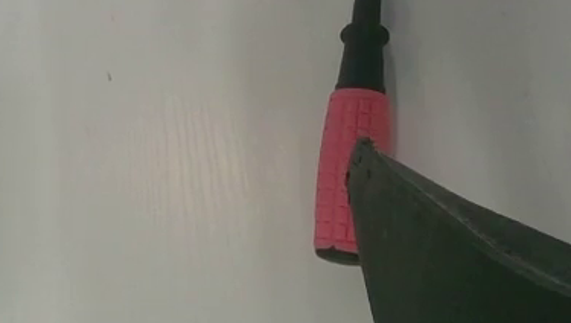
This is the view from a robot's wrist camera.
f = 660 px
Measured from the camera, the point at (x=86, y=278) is 10.9 inches away.
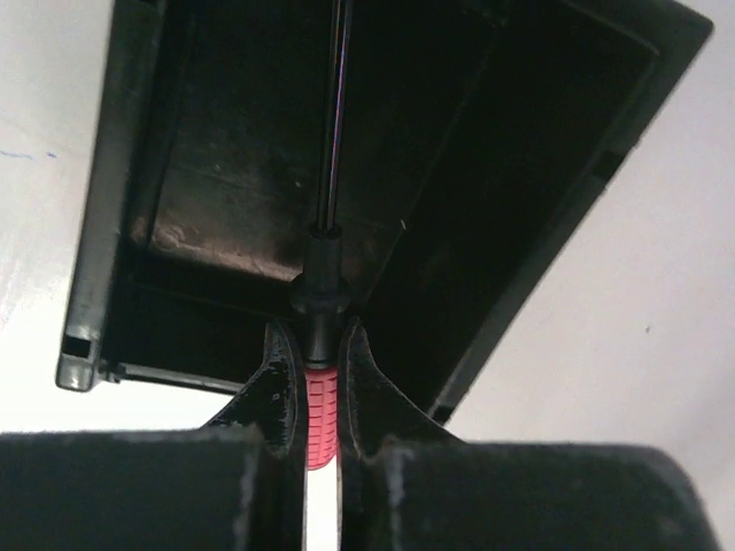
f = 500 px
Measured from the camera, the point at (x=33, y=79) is 6.2 inches away.
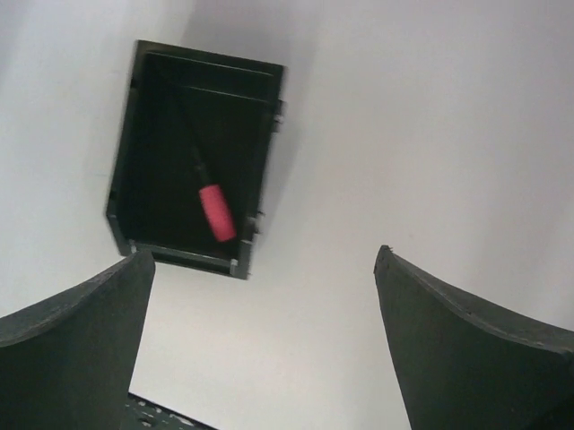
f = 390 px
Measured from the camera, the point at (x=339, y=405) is 15.4 inches away.
